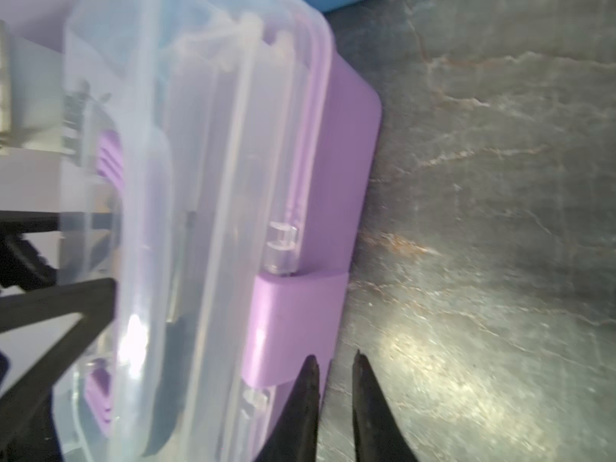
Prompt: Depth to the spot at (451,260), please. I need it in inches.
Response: 5.4 inches

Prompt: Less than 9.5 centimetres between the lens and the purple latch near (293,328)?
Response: no

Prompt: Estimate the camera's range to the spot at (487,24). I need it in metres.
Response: 0.123 metres

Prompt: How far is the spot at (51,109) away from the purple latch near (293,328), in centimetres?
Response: 46.3 centimetres

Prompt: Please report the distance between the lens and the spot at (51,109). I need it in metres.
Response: 0.377 metres

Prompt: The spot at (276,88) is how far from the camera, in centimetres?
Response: 9.0 centimetres

